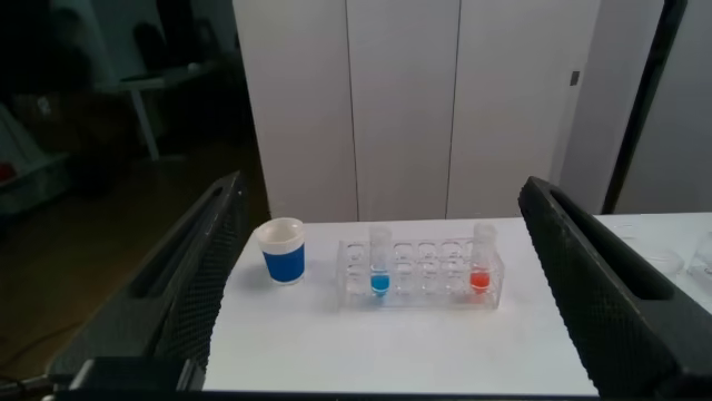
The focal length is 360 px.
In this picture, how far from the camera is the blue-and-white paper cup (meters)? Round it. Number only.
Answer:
0.60
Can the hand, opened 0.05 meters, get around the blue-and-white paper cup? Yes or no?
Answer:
No
